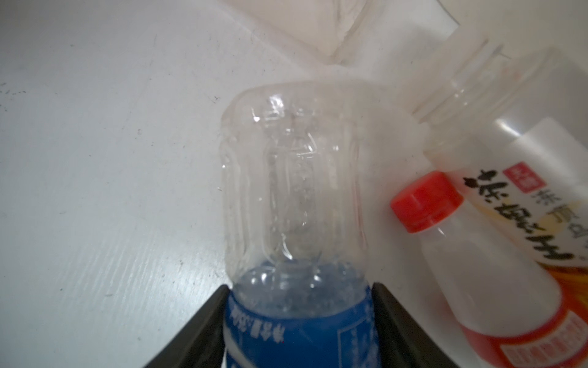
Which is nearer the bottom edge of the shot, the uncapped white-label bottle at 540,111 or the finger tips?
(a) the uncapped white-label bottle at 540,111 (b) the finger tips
(b)
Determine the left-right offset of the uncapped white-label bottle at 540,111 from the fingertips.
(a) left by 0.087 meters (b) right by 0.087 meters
(b)
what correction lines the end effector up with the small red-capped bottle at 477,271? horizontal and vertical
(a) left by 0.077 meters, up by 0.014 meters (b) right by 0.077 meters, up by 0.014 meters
(b)
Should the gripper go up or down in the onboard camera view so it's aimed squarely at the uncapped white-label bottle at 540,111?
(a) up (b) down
(a)
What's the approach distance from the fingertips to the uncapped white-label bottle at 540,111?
0.013 meters
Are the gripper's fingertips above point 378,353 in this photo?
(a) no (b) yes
(b)
